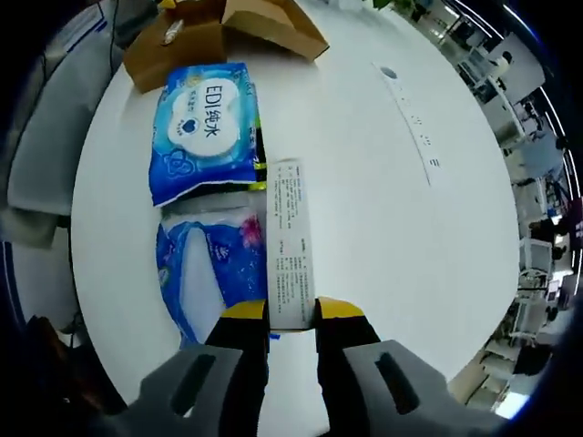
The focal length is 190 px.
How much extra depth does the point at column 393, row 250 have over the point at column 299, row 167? 0.068 m.
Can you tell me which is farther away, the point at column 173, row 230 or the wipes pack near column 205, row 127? The wipes pack near column 205, row 127.
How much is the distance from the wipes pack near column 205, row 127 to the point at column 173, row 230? 0.100 m.
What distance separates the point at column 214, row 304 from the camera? 0.118 m.
